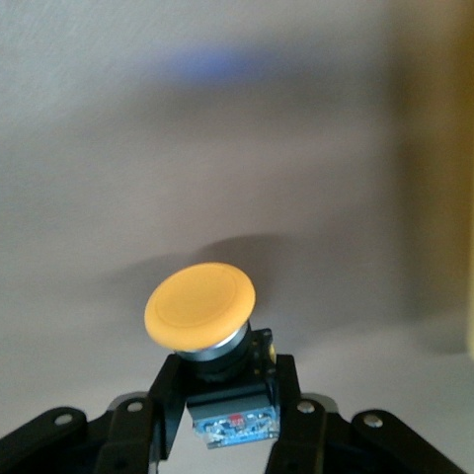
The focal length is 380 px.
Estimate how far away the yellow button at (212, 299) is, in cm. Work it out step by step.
Physical span ≈ 4.3 cm
Edge pixels: (148, 332), (250, 281)
Span in pixels = sqrt((250 - 148)^2 + (332 - 281)^2) = 114 px
Depth = focal length * physical span / span in pixels = 380 * 4.3 / 114 = 14.3 cm
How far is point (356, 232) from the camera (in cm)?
17.4
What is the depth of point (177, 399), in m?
0.145
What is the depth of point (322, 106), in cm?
14.7
